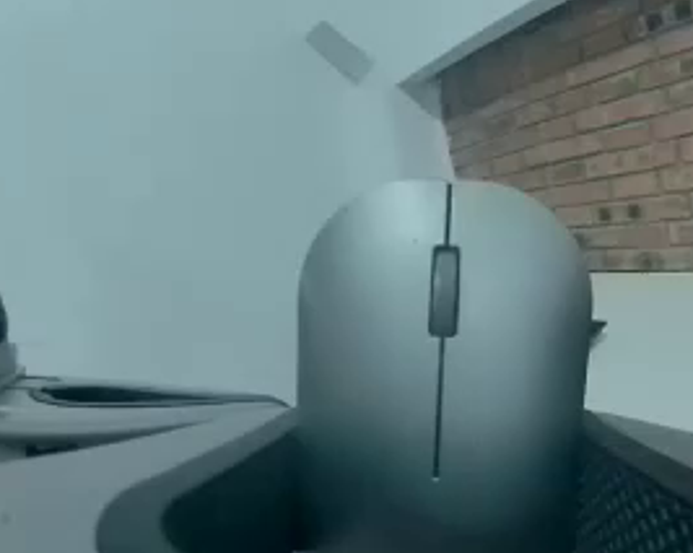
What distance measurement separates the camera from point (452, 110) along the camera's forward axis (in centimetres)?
116.1

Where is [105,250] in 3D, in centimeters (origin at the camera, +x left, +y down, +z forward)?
(58.1, -5.1, 91.5)

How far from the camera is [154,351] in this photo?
0.957 meters

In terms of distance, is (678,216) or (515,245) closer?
(515,245)

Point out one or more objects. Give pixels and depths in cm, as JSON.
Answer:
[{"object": "mouse", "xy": [442, 401], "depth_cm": 7.2}]

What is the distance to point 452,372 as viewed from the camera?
7.2cm

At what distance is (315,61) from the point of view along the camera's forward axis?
111.1cm

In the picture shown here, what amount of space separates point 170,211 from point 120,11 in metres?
0.572

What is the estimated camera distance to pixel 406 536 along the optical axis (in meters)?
0.075

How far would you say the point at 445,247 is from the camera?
75 millimetres

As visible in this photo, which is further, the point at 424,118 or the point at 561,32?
the point at 424,118

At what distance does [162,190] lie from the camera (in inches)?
37.89

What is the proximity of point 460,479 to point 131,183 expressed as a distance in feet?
3.471

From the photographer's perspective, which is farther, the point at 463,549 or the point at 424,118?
the point at 424,118

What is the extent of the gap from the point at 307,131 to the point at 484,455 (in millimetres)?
1140

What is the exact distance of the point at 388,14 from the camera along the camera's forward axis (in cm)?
108.7

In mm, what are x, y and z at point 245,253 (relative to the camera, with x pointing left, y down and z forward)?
(264, -58, 1041)

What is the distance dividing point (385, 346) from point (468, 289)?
0.063 feet
